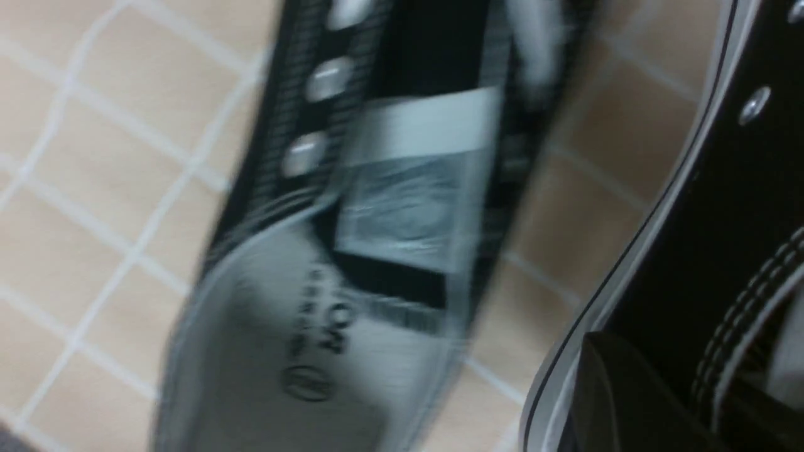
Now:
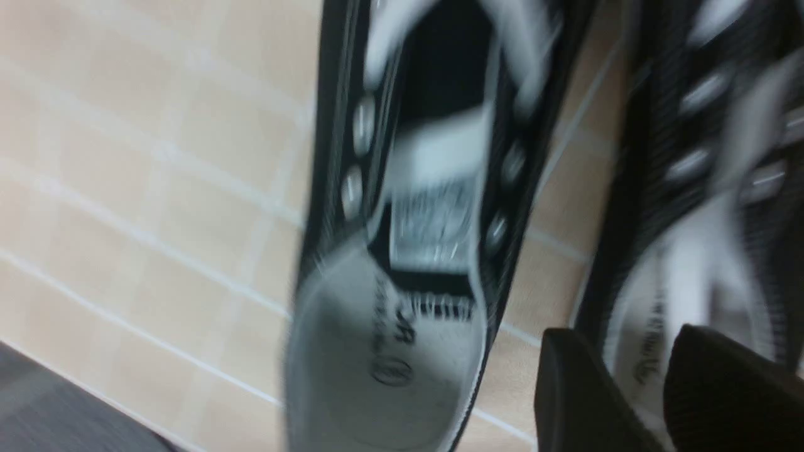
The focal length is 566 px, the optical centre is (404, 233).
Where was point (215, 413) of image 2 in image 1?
[77, 399]
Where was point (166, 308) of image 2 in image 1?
[40, 265]
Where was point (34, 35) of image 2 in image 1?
out of view
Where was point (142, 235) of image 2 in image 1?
[27, 174]
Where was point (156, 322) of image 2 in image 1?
[24, 280]
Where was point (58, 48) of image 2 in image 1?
out of view
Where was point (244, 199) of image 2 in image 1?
[160, 152]
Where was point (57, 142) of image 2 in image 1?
out of view
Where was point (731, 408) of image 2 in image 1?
on the gripper
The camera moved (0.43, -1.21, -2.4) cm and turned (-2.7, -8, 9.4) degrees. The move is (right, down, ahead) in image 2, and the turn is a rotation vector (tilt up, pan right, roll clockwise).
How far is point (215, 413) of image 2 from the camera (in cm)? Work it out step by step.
Same point in image 1: (77, 399)
Lens distortion: small
With the camera's turn undone = (77, 399) rotated by (2.7, 8, -9.4) degrees = (205, 402)
Parallax in y = 402 - 413 = -11 px
Pixels from centre = 402 - 233 = 169 px
Depth = (focal length * move down - pixels from centre * move ahead) / parallax = (566 * (-1.21) - 169 * (-2.4)) / (-11) = (-684.86 - (-405.6)) / (-11) = -279.26 / (-11) = 25.4 cm
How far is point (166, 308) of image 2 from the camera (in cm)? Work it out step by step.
Same point in image 1: (40, 265)
Lens distortion: small
With the camera's turn undone = (40, 265) rotated by (2.7, 8, -9.4) degrees = (151, 285)
Parallax in y = 285 - 308 = -23 px
Pixels from centre = 285 - 233 = 52 px
Depth = (focal length * move down - pixels from centre * move ahead) / parallax = (566 * (-1.21) - 52 * (-2.4)) / (-23) = (-684.86 - (-124.8)) / (-23) = -560.06 / (-23) = 24.4 cm
